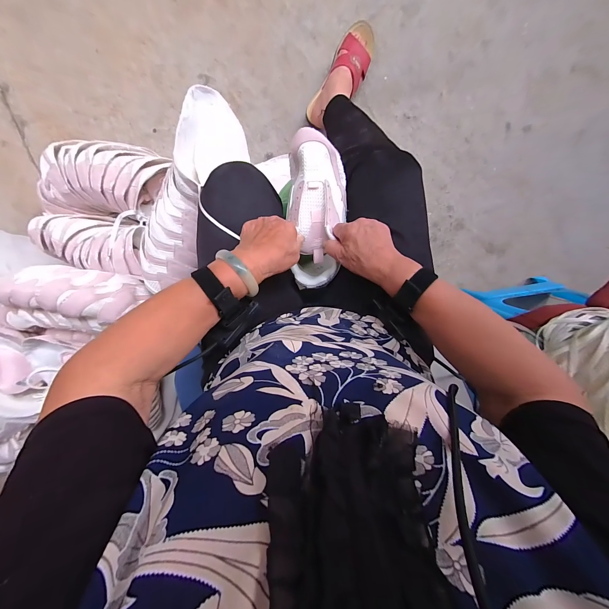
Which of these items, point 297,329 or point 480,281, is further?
point 480,281

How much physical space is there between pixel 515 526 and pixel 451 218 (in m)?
0.76

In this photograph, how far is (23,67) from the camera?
0.69 m

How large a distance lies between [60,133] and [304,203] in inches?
31.42

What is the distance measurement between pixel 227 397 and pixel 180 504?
8.2 cm

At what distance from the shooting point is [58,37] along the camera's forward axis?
677 millimetres

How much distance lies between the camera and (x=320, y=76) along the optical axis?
674mm

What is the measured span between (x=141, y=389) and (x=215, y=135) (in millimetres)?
479

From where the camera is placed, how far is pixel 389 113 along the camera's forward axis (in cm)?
69.6

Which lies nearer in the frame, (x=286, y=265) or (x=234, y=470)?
(x=234, y=470)

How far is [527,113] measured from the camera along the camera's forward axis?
67.2 centimetres

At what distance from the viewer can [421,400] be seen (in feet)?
0.74

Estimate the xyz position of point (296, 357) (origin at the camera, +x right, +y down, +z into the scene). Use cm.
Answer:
(-0.9, 5.4, 27.1)

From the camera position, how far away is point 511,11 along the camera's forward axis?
63.4cm

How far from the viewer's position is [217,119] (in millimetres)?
507

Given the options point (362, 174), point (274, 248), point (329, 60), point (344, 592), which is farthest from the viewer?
point (329, 60)

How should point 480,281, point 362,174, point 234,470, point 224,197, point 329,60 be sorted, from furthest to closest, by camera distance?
point 480,281 > point 329,60 > point 362,174 > point 224,197 > point 234,470

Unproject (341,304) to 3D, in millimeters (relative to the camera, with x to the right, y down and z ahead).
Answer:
(59, 0, 425)

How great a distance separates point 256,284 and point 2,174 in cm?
92.1

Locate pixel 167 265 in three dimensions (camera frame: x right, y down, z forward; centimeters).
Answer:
(-25.9, -7.4, 49.9)

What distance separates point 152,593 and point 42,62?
3.726 ft

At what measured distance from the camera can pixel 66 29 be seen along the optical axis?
0.67 meters

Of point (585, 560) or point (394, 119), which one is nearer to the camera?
point (585, 560)
